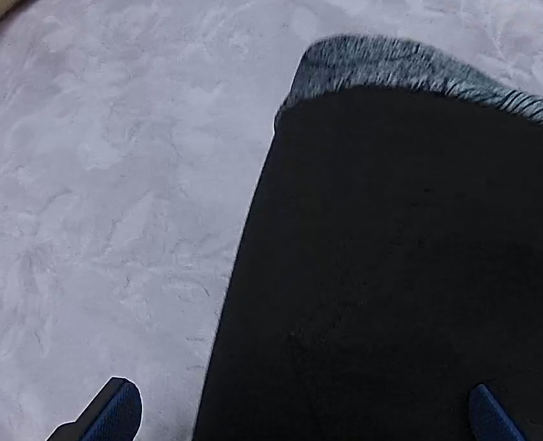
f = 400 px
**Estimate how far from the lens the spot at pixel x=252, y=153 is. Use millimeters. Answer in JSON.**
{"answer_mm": 178}

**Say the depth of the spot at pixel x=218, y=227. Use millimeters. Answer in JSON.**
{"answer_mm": 169}

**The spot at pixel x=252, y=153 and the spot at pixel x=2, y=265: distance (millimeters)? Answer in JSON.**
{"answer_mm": 148}

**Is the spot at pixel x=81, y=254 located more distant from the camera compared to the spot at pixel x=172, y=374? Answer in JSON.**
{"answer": true}

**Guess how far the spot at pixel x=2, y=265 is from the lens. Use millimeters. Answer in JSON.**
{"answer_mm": 182}

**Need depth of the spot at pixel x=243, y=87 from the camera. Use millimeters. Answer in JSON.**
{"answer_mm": 193}

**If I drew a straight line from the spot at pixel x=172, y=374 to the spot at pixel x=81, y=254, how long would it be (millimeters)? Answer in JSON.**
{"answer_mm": 73}

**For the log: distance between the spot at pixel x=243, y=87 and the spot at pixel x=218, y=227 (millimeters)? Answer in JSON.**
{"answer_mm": 74}

